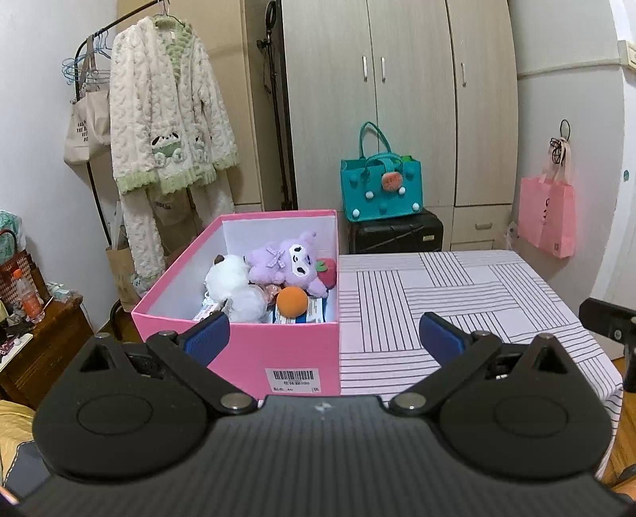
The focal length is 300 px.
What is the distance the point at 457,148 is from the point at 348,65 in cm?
57.7

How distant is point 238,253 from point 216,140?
74.3 cm

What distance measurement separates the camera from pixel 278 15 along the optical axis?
0.957m

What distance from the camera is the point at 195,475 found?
1.40 inches

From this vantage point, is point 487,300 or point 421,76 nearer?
point 487,300

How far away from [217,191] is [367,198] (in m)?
0.653

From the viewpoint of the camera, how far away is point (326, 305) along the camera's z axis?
1.353 feet

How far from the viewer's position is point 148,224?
0.856 meters

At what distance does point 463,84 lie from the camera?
1022mm

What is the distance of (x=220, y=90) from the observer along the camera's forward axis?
1124 millimetres

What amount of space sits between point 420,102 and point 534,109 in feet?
1.822

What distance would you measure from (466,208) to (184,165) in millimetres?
1195

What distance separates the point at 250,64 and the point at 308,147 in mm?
486

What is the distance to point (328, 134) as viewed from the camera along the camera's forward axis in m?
1.116

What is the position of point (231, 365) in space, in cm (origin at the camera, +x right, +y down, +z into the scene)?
(-8.5, 11.4, 25.8)

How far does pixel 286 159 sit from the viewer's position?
4.709ft

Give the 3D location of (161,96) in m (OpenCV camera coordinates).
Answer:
(-0.520, -0.487, 0.781)

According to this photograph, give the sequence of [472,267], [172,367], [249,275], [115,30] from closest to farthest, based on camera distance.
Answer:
1. [172,367]
2. [249,275]
3. [472,267]
4. [115,30]

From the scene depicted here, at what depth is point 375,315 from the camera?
40.8 cm

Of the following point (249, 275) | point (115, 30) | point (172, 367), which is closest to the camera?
point (172, 367)

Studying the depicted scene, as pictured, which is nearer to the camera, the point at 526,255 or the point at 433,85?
the point at 433,85

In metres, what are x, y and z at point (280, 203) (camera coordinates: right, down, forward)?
(-0.205, -0.219, 1.500)
